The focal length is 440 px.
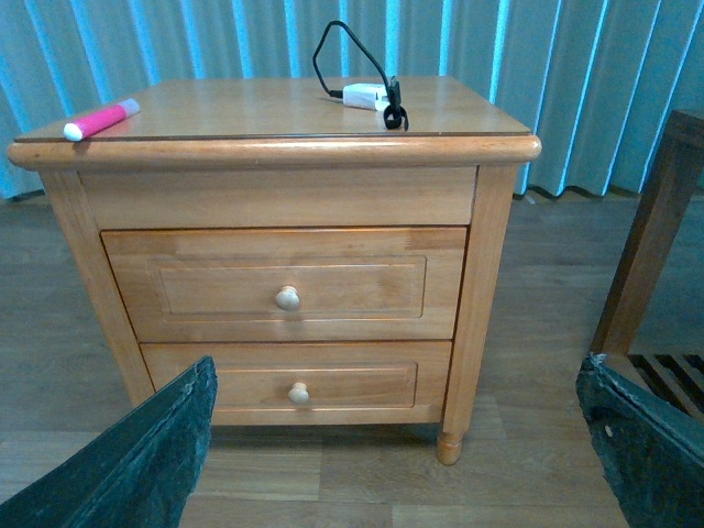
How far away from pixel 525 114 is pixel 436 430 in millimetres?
1113

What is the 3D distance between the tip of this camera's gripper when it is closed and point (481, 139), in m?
0.33

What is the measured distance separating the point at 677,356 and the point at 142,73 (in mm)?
1541

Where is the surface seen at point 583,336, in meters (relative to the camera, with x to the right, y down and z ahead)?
(0.477, 0.137, 0.899)

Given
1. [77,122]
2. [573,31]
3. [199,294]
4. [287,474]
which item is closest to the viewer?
[77,122]

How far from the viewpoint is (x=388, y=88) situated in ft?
1.26

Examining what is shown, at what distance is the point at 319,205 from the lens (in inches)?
16.63

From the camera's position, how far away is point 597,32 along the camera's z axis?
1.25m

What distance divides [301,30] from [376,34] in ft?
0.75

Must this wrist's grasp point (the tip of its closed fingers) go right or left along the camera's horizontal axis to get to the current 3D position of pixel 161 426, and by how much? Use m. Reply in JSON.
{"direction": "left", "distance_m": 0.041}

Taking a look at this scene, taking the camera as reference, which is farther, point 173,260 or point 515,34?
point 515,34

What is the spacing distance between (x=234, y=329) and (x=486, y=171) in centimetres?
31.8

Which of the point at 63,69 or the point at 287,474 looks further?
the point at 63,69

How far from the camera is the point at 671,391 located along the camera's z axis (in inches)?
27.27

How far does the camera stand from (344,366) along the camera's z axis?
0.53m

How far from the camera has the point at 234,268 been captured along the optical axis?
0.46m

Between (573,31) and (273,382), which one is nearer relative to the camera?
(273,382)

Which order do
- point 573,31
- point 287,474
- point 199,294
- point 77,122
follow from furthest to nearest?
point 573,31 → point 287,474 → point 199,294 → point 77,122

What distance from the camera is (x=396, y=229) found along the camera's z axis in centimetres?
43.4

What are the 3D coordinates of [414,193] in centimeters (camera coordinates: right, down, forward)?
(5.8, -7.3, 41.4)

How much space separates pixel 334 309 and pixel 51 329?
784mm

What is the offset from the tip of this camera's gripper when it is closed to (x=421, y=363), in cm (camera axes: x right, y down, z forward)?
(7.5, 9.1, 42.8)

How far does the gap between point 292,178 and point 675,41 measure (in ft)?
4.64

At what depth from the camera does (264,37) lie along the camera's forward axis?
132.4 cm

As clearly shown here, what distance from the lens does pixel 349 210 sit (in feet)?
1.39

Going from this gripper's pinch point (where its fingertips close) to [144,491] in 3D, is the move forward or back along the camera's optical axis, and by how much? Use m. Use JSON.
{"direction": "back", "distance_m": 0.030}

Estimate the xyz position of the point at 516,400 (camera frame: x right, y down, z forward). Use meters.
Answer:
(0.284, 0.228, 0.757)
